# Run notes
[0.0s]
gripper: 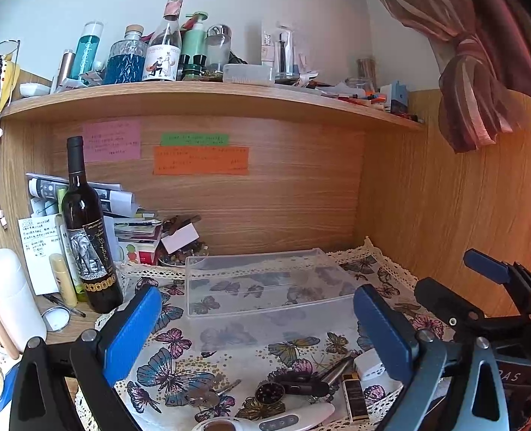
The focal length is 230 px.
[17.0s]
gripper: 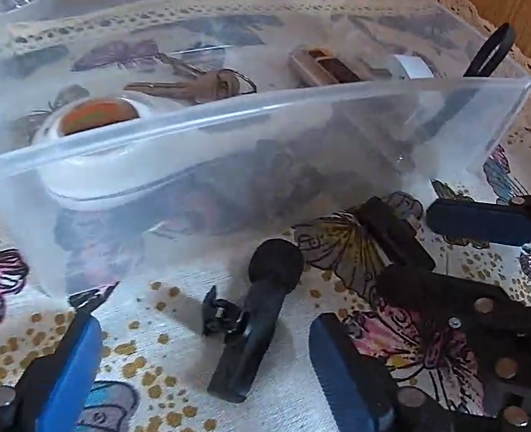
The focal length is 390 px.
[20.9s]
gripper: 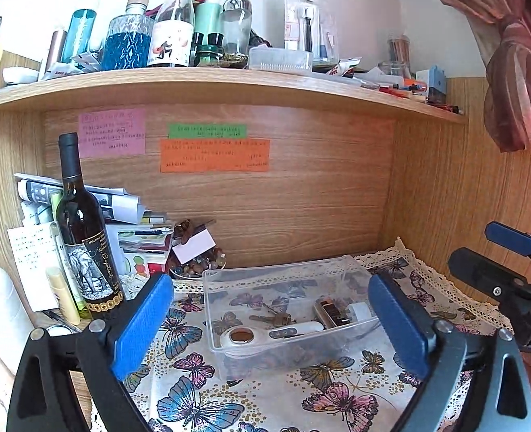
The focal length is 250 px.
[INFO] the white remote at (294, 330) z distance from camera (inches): 12.6
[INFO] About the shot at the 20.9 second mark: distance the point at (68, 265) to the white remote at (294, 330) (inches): 13.6
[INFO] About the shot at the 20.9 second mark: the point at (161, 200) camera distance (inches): 17.4
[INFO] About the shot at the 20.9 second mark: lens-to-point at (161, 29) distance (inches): 7.7
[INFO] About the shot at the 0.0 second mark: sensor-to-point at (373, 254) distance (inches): 21.0
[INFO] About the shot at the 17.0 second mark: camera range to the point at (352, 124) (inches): 4.8
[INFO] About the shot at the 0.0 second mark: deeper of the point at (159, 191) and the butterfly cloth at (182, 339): point at (159, 191)
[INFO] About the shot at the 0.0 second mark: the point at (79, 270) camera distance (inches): 10.5
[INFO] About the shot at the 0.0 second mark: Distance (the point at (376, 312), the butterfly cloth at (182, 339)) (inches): 11.4
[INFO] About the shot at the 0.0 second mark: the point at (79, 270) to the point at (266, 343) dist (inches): 12.0
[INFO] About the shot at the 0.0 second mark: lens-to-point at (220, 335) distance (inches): 10.2
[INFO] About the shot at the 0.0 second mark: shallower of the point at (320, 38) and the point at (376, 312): point at (376, 312)
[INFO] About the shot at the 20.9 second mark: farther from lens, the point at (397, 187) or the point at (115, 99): point at (397, 187)
